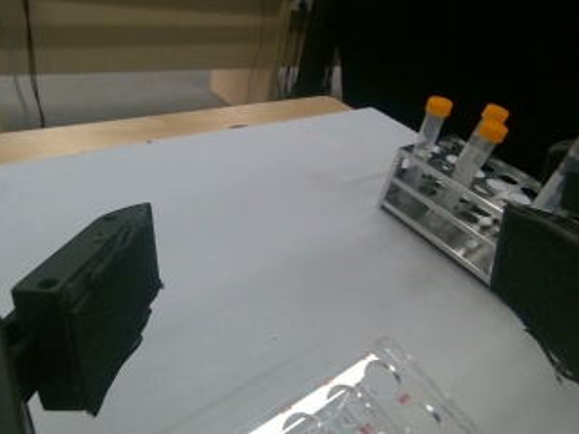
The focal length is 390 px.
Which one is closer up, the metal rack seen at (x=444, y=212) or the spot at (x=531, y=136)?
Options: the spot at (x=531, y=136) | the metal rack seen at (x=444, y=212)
the metal rack seen at (x=444, y=212)
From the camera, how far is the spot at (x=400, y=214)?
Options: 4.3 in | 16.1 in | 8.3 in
16.1 in
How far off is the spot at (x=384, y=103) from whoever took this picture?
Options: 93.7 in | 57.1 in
57.1 in
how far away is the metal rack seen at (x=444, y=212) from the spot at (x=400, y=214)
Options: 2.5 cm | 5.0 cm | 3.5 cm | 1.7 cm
5.0 cm
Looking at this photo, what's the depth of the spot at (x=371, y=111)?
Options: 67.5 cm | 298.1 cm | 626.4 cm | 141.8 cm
67.5 cm
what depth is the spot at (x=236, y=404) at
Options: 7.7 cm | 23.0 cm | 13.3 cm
23.0 cm
